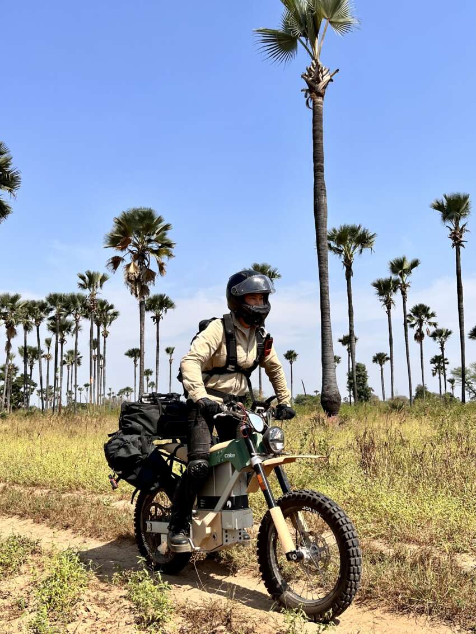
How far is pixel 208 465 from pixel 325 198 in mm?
11972

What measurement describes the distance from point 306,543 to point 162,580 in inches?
63.0

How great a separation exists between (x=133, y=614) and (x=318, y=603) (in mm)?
1313

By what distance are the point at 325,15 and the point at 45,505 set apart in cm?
1475

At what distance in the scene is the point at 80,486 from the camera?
26.6 feet

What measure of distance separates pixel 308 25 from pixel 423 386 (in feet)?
158

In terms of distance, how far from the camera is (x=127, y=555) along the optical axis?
5312mm

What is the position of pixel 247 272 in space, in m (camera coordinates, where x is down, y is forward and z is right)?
(-0.37, 4.40, 0.08)

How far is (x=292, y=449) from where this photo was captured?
346 inches

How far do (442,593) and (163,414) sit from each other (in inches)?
102

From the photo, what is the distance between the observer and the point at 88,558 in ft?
17.0

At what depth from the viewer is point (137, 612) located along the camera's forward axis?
3768 millimetres

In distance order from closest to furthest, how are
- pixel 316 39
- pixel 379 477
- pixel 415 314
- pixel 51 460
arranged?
1. pixel 379 477
2. pixel 51 460
3. pixel 316 39
4. pixel 415 314

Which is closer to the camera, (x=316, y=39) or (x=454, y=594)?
(x=454, y=594)

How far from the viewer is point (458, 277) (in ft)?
100

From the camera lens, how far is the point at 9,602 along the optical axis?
404cm

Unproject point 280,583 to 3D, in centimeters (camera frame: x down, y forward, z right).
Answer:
(191, 382, 30)

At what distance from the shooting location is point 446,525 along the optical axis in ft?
16.2

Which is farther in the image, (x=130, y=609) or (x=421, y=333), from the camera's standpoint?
(x=421, y=333)

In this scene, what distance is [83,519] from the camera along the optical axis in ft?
20.9

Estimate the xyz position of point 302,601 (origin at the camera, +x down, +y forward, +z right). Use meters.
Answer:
(1.97, 3.69, 0.45)

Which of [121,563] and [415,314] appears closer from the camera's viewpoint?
[121,563]

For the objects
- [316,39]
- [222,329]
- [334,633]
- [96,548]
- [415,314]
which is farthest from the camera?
[415,314]
